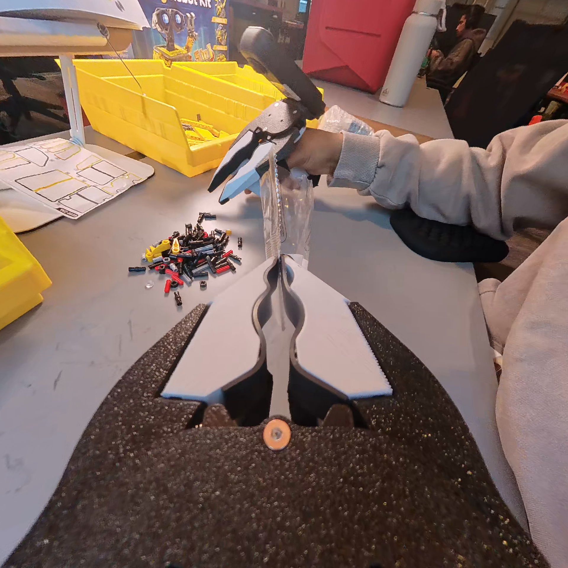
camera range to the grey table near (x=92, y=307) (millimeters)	225
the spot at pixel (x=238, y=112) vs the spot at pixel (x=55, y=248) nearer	spot at pixel (x=55, y=248)
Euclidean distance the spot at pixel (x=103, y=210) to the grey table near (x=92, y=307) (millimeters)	165
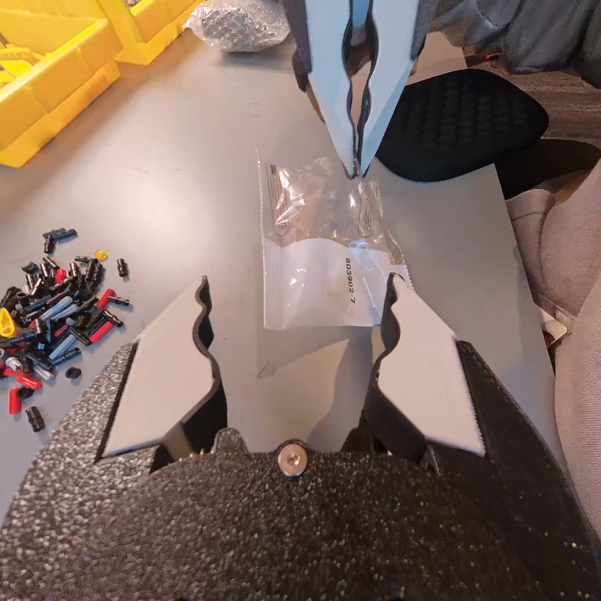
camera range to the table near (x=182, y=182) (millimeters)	247
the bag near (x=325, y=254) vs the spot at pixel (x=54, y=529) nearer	spot at pixel (x=54, y=529)
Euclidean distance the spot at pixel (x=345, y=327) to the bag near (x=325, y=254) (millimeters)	54
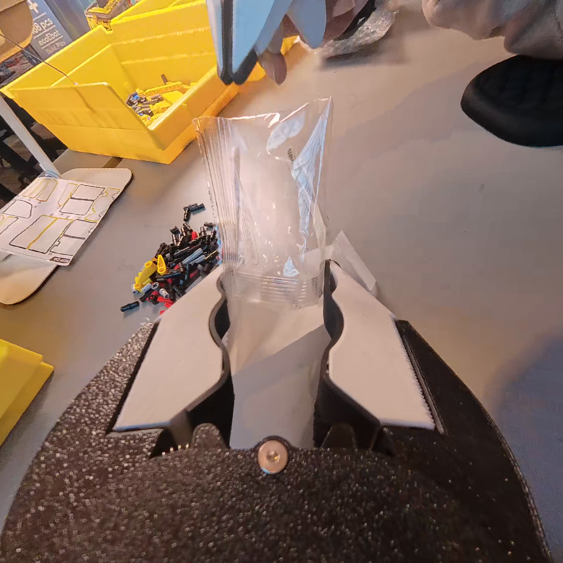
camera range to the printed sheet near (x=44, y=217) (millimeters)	338
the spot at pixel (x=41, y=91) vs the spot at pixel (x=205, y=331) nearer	spot at pixel (x=205, y=331)
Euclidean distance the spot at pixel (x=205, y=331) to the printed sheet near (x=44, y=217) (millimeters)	389
